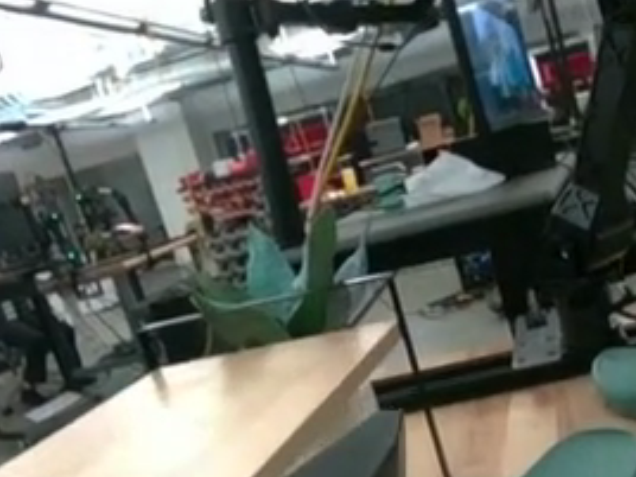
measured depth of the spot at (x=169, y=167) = 193.2 inches
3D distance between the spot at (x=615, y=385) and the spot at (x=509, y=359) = 6.8 inches
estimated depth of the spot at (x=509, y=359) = 28.6 inches
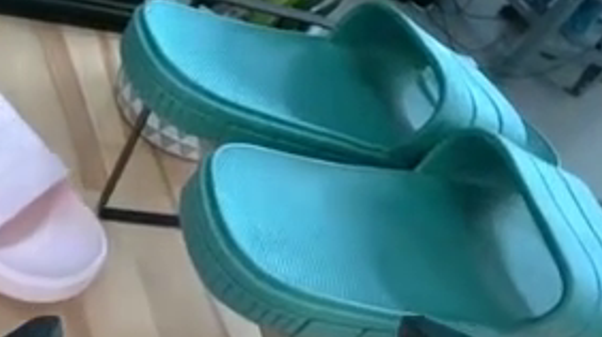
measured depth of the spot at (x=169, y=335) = 16.6 inches
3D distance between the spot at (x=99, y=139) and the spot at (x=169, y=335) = 7.0 inches
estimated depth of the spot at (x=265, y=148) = 11.7 inches
